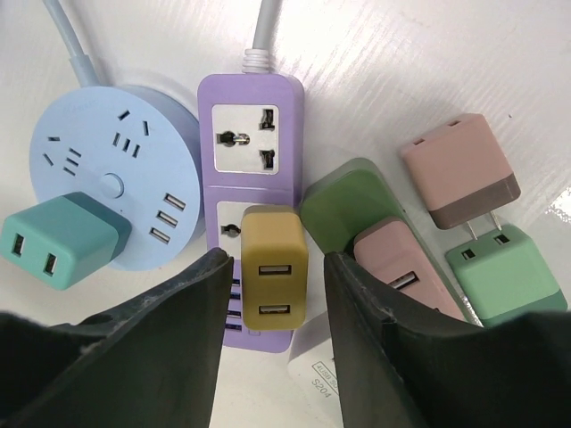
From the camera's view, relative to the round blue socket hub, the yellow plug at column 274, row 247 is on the right.
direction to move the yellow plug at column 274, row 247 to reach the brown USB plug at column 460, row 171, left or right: right
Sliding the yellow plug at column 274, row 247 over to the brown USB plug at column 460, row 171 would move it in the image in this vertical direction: up.
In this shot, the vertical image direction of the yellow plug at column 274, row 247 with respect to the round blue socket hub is down.
